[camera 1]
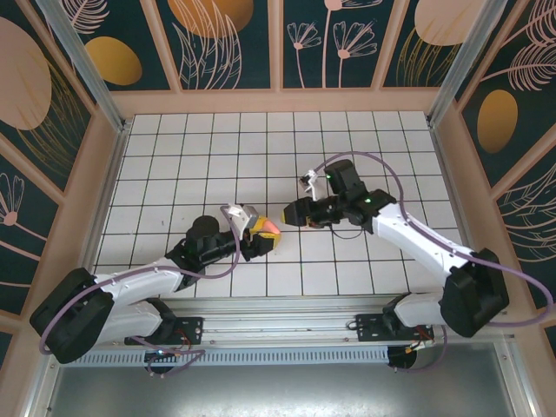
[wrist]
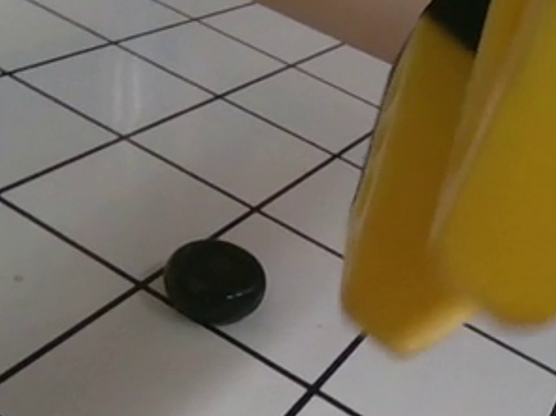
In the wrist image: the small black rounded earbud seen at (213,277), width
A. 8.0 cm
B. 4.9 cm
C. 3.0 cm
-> B. 4.9 cm
